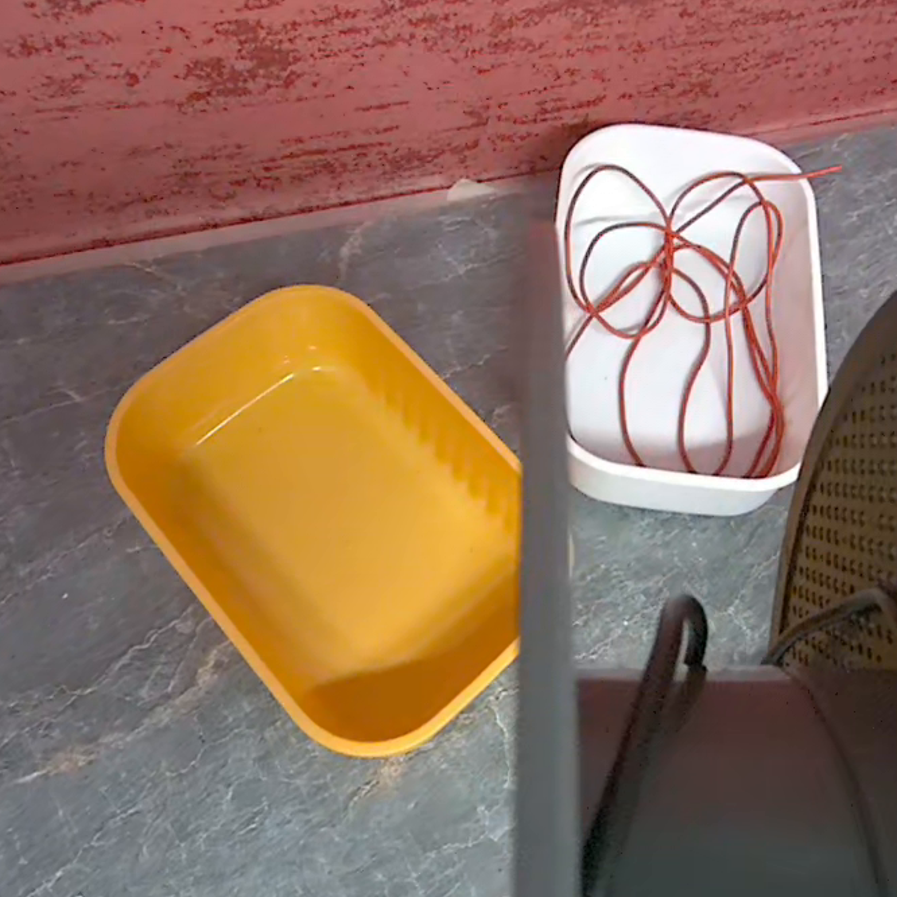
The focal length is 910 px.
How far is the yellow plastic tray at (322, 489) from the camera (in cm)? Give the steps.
Physical size ≈ 24.3 cm
Opposite edges: (203, 333), (481, 688)
Size in the image = sqrt((481 - 203)^2 + (688 - 333)^2) = 451 px
Distance = focal length * physical size / size in the image = 910 * 24.3 / 451 = 49.0 cm
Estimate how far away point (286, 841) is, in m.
0.458
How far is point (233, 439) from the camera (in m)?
0.551
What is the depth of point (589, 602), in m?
0.524
